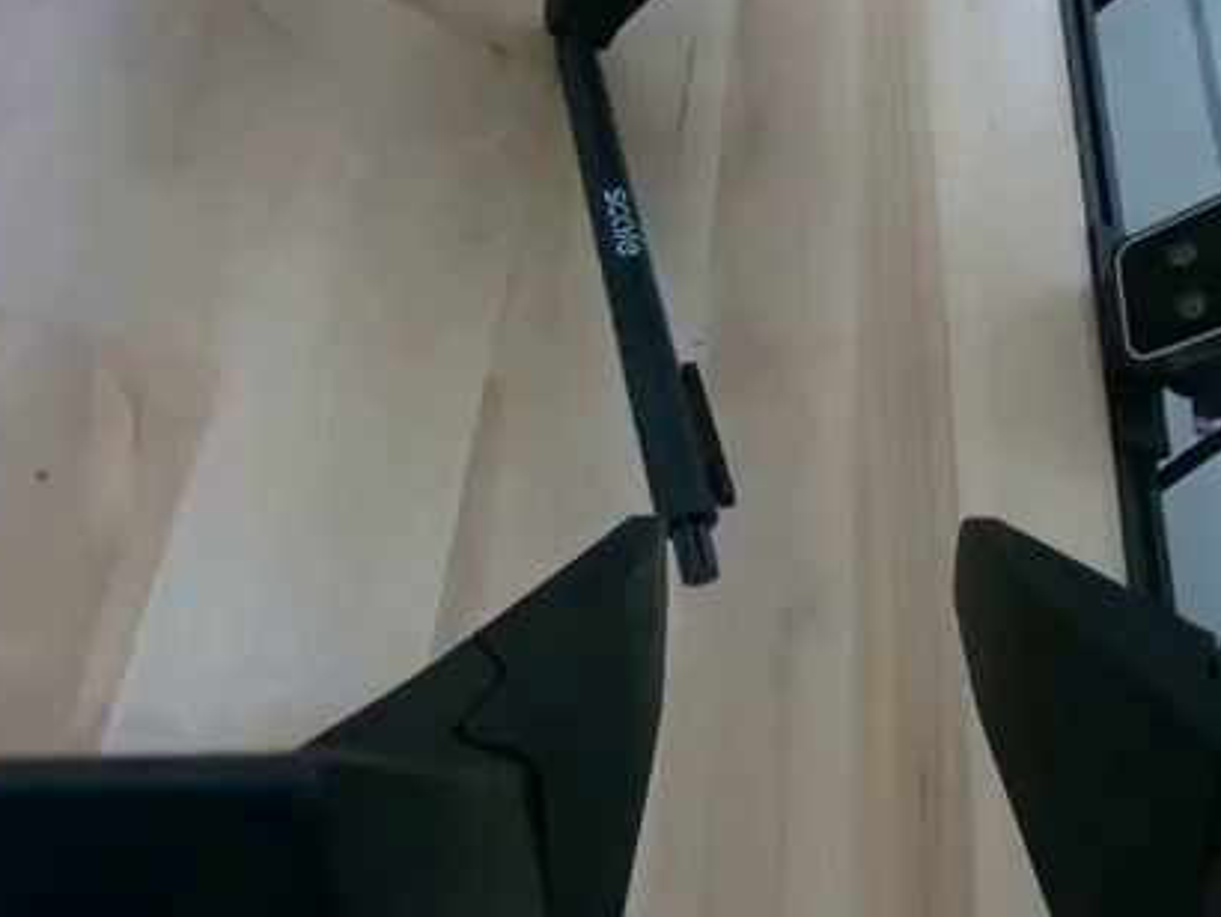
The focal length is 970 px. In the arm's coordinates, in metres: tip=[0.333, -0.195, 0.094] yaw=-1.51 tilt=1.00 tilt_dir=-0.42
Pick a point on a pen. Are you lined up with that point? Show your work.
Pen: pixel (635, 320)
Going straight down, the gripper lands at: (510, 682)
Offset right in the picture: about 0.001 m
Offset up in the picture: about 0.057 m
Picture right, in the arm's axes = (cos(yaw), sin(yaw)) = (cos(-1.51), sin(-1.51)) = (0.061, -0.998)
Picture up, in the arm's axes = (-sin(yaw), cos(yaw)) = (0.998, 0.061)
Move = offset right * picture right + offset up * picture up = 0.001 * (0.061, -0.998) + 0.057 * (0.998, 0.061) = (0.057, 0.002) m
Target = tip + move = (0.333, -0.195) + (0.057, 0.002) = (0.390, -0.193) m
Distance to move = sqrt(0.057^2 + 0.002^2) = 0.057 m
Lined up (within 0.02 m)? 0.057 >= 0.02, so no
